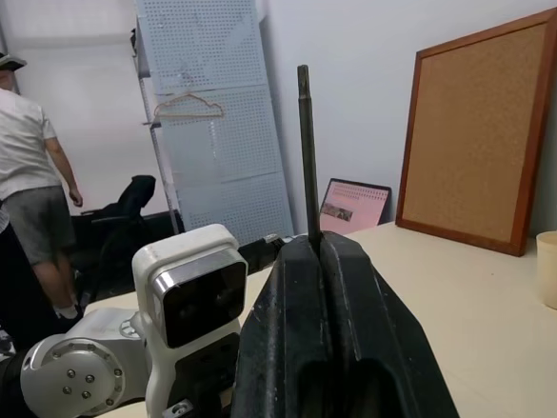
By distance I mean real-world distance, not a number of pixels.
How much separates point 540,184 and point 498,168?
7.0cm

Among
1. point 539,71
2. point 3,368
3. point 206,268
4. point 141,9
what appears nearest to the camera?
point 206,268

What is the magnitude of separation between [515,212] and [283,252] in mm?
667

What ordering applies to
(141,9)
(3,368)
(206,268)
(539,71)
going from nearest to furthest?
(206,268)
(3,368)
(539,71)
(141,9)

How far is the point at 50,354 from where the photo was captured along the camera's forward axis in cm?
22.2

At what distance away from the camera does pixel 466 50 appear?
2.285 ft

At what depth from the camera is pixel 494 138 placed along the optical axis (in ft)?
2.19

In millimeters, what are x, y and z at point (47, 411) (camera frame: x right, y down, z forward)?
(-139, 122, 222)

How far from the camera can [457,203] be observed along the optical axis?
29.39 inches

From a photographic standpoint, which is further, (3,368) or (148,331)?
(3,368)

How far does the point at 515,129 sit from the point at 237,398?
724 mm

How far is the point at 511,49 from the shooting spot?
619 millimetres

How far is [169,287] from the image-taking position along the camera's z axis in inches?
5.95

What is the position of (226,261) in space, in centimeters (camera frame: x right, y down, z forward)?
(-2.3, 2.3, 16.6)

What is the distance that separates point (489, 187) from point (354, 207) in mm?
583

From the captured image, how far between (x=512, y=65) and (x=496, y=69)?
29mm

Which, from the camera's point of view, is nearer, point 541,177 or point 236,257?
point 236,257

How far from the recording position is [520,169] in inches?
24.75

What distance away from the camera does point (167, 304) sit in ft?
0.50

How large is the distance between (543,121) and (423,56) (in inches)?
11.93

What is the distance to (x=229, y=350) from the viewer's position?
187 millimetres

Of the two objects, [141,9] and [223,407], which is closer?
[223,407]

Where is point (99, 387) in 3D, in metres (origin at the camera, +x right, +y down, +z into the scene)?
(-0.107, 0.106, 0.221)
